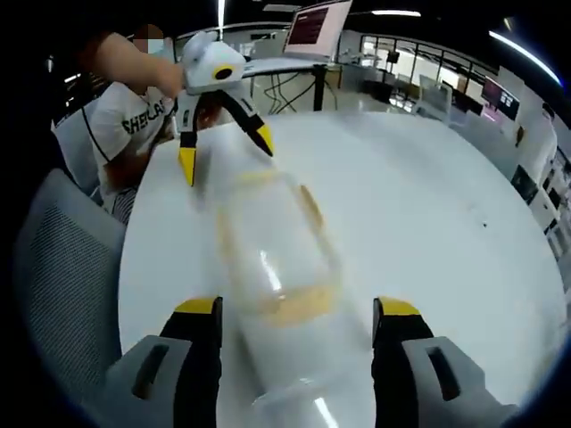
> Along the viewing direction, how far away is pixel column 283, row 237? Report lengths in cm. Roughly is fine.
21
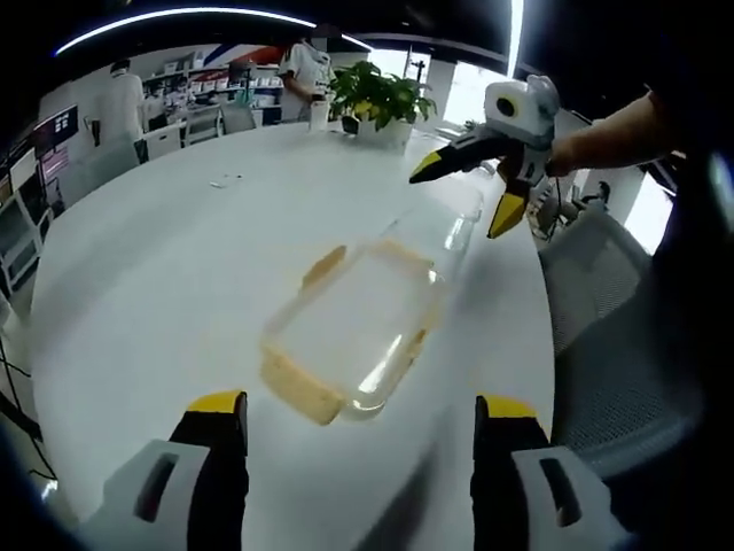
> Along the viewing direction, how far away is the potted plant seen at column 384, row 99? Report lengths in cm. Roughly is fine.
64
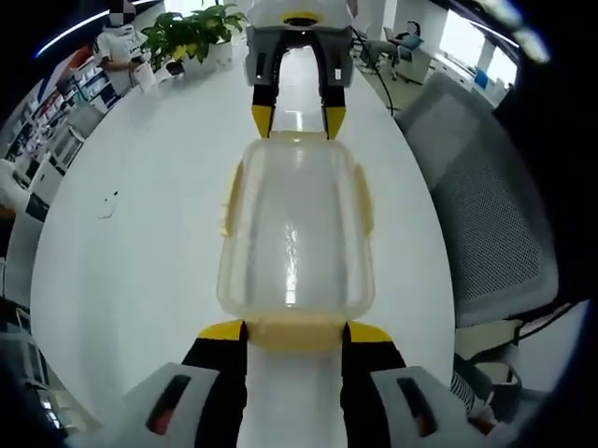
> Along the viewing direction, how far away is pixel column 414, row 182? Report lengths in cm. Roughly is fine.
28
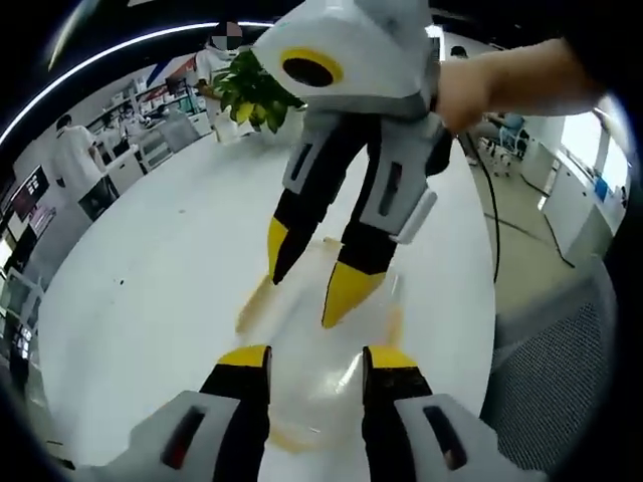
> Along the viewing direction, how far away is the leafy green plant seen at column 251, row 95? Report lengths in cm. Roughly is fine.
43
